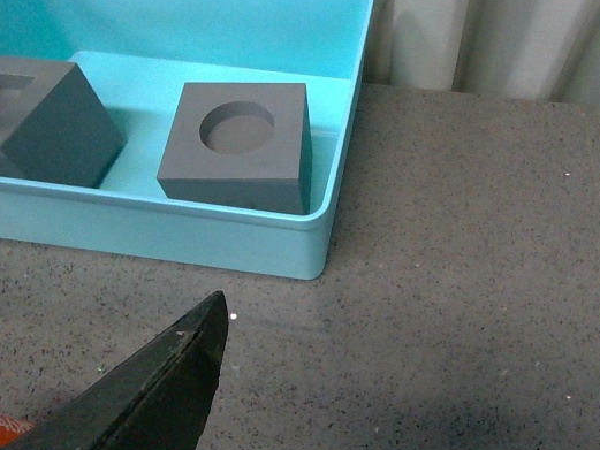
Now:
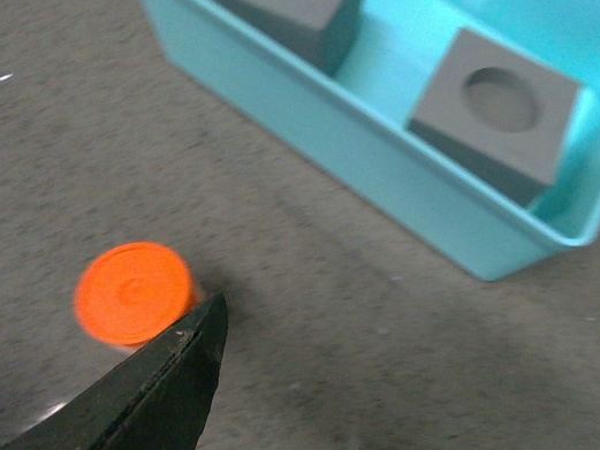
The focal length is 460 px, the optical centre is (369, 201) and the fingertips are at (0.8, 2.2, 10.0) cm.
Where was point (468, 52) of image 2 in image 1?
[196, 102]
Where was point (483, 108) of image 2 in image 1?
[228, 142]
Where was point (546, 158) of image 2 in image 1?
[288, 157]
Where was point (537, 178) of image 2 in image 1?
[285, 178]
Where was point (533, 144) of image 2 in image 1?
[274, 151]
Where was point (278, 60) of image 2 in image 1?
[7, 191]
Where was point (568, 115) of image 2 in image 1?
[301, 112]
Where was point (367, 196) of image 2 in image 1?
[179, 260]
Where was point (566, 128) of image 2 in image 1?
[302, 124]
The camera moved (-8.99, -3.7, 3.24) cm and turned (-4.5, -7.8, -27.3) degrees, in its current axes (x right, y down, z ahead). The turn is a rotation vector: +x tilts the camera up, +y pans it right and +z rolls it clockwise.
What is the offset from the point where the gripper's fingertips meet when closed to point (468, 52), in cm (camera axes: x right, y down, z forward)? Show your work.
In image 1: (196, 102)
Lens distortion: small
Without the rotation = (196, 102) rotated by (4.5, 7.8, 27.3) degrees = (330, 15)
Disparity in x = 330 - 468 = -138 px
Pixels from centre = 330 - 369 = -39 px
Depth = (focal length * move right - pixels from centre * move ahead) / disparity = (460 * (-8.99) - (-39) * 3.24) / (-138) = (-4135.4 - (-126.36)) / (-138) = -4009.04 / (-138) = 29.1 cm
Right of the camera = (x - centre x) * depth / focal length = (468 - 369) * 29.1 / 460 = 6.3 cm
Down from the camera = (y - centre y) * depth / focal length = (52 - 201) * 29.1 / 460 = -9.4 cm
From the fingertips = (right, down, depth) - fingertips = (6.3, -9.4, 29.1) - (0.8, 2.2, 10.0) = (5.5, -11.6, 19.1) cm
Between the fingers? no
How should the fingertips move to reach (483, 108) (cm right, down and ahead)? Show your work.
In image 1: (228, 142)
Lens distortion: small
Without the rotation = (228, 142) rotated by (4.5, 7.8, 27.3) degrees = (340, 65)
Disparity in x = 340 - 483 = -143 px
Pixels from centre = 340 - 369 = -29 px
Depth = (focal length * move right - pixels from centre * move ahead) / disparity = (460 * (-8.99) - (-29) * 3.24) / (-143) = (-4135.4 - (-93.96)) / (-143) = -4041.44 / (-143) = 28.3 cm
Right of the camera = (x - centre x) * depth / focal length = (483 - 369) * 28.3 / 460 = 7.0 cm
Down from the camera = (y - centre y) * depth / focal length = (108 - 201) * 28.3 / 460 = -5.7 cm
From the fingertips = (right, down, depth) - fingertips = (7.0, -5.7, 28.3) - (0.8, 2.2, 10.0) = (6.2, -7.9, 18.3) cm
Between the fingers? no
